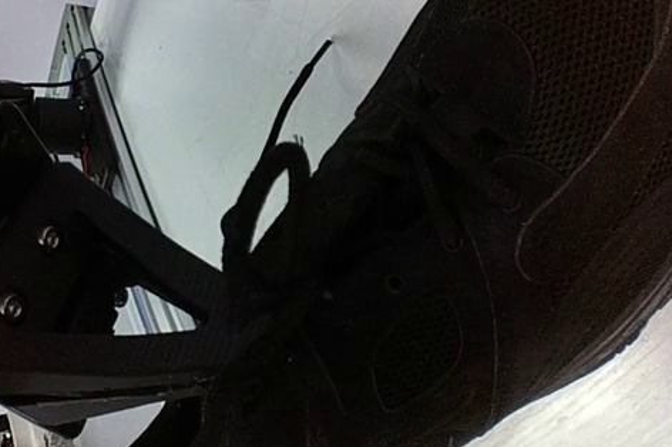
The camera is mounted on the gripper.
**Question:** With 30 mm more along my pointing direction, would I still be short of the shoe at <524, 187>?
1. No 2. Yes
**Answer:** 1. No

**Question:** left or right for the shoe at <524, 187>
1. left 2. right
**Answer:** 2. right

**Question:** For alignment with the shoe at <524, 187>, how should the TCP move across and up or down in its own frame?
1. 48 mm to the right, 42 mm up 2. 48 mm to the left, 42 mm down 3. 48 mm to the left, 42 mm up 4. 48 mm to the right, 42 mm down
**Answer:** 1. 48 mm to the right, 42 mm up

